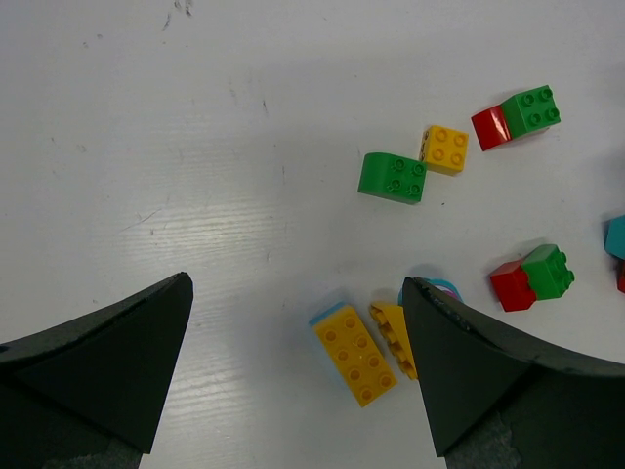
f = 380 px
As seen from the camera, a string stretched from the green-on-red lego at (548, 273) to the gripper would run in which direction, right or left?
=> left
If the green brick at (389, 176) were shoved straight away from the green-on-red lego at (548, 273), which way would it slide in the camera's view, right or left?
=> left
